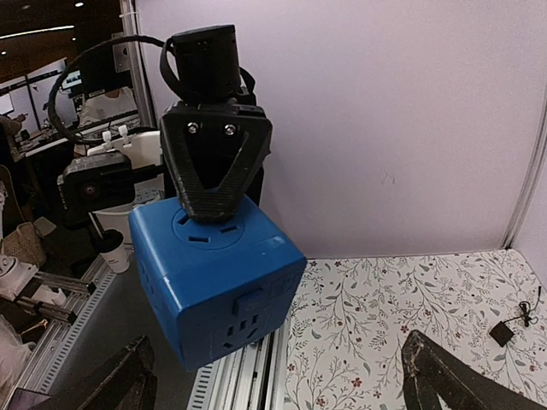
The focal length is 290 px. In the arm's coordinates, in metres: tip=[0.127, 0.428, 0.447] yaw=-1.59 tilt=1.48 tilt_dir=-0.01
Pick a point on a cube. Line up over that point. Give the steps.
Cube: at (214, 282)
Spot straight below the gripper: below the image
Offset right in the image ≈ -0.020 m
Offset up in the image ≈ 0.017 m
Image right, in the arm's axes = (cos(yaw), sin(yaw)) = (cos(-1.59), sin(-1.59)) = (-0.019, -1.000)
Image up, in the arm's axes = (-sin(yaw), cos(yaw)) = (1.000, -0.019)
Move = offset right · image right + offset up · image up = -0.020 · (-0.019, -1.000) + 0.017 · (1.000, -0.019) = (0.017, 0.020) m
New position = tip + move = (0.127, 0.428) + (0.017, 0.020) = (0.144, 0.448) m
Distance to move = √(0.017² + 0.020²) = 0.026 m
Lined up before moving (within 0.02 m)? 0.026 ≥ 0.02, so no
